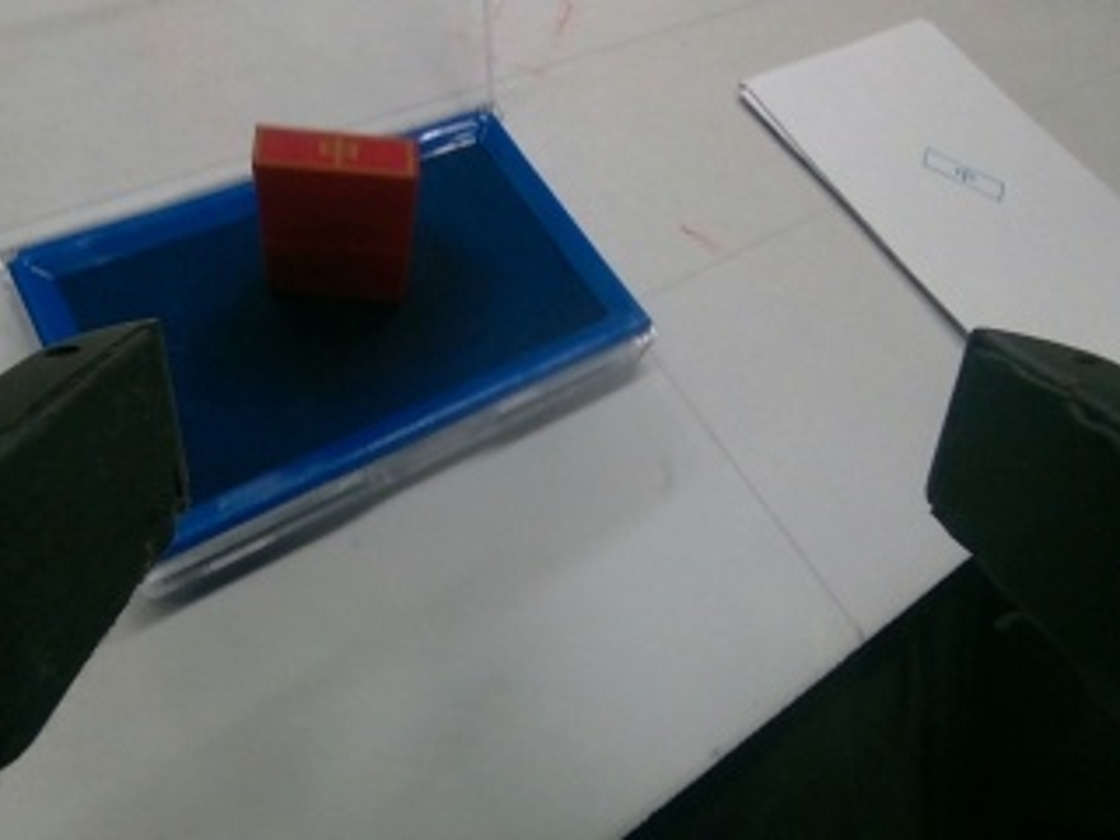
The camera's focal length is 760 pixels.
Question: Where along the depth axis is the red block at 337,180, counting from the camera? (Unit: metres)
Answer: Somewhere near 0.154m.

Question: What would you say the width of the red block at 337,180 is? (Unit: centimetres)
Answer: Approximately 3.1cm.

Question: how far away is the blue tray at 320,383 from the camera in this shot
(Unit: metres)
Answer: 0.175m or so.

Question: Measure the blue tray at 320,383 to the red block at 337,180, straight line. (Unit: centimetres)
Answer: Around 4.6cm.

